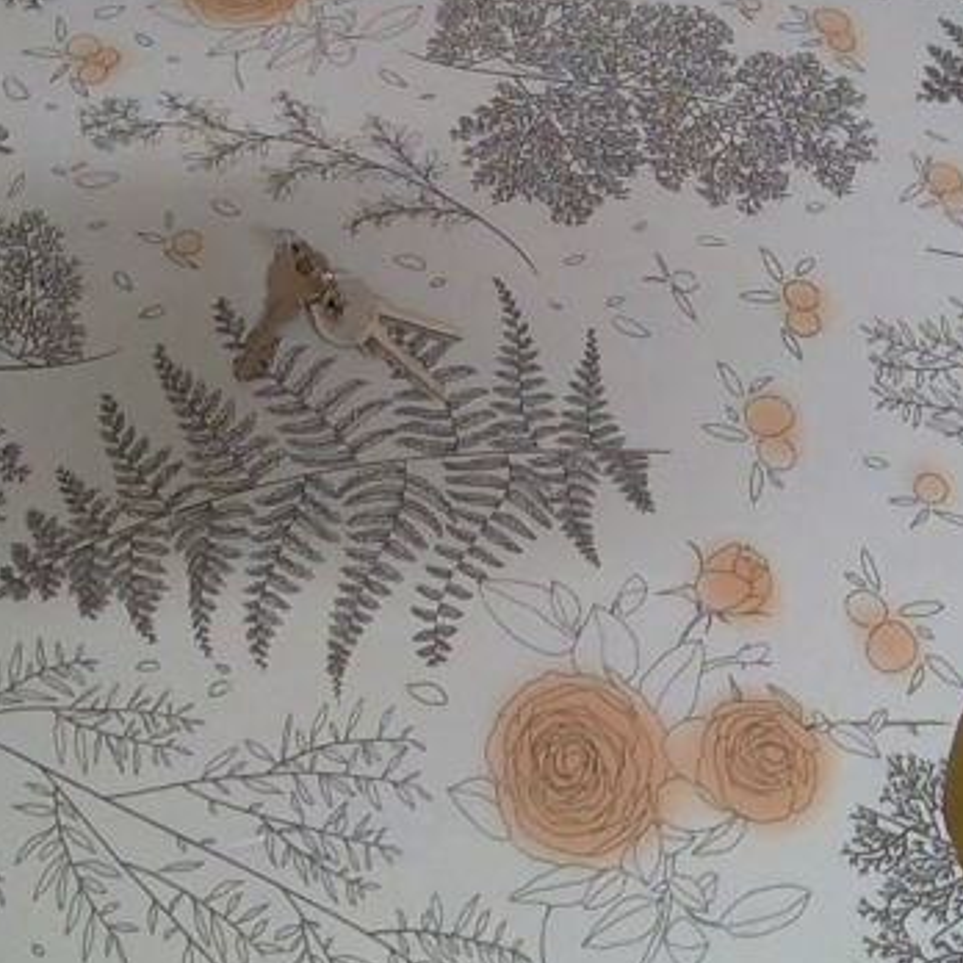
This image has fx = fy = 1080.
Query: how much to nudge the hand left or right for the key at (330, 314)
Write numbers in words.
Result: left: two centimetres
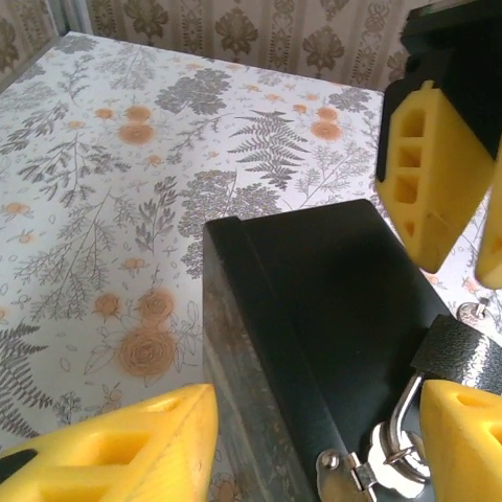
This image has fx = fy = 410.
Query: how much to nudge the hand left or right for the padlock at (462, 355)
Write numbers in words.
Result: right: five centimetres
